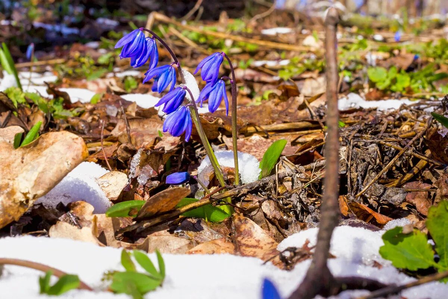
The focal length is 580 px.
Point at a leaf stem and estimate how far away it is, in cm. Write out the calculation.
Position in the image: (233, 121)
Endpoints: (224, 53), (237, 184)
Size in the image = sqrt((237 - 224)**2 + (184 - 53)**2) = 132 px
True size ~ 10.9 cm
Depth = focal length * true size / size in the image = 580 * 10.9 / 132 = 47.9 cm
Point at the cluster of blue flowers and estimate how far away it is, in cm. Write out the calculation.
Position in the image: (168, 79)
Endpoints: (123, 37), (228, 113)
Size in the image = sqrt((228 - 123)**2 + (113 - 37)**2) = 130 px
True size ~ 10.6 cm
Depth = focal length * true size / size in the image = 580 * 10.6 / 130 = 47.3 cm
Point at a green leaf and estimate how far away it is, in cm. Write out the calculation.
Position in the image: (203, 211)
Endpoints: (177, 204), (228, 217)
Size in the image = sqrt((228 - 177)**2 + (217 - 204)**2) = 53 px
True size ~ 4.3 cm
Depth = focal length * true size / size in the image = 580 * 4.3 / 53 = 47.1 cm
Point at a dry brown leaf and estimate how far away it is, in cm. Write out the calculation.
Position in the image: (162, 202)
Endpoints: (137, 215), (188, 188)
Size in the image = sqrt((188 - 137)**2 + (215 - 188)**2) = 58 px
True size ~ 4.4 cm
Depth = focal length * true size / size in the image = 580 * 4.4 / 58 = 44.0 cm
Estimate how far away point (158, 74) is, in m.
0.484
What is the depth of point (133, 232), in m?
0.460
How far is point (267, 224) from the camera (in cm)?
49.1
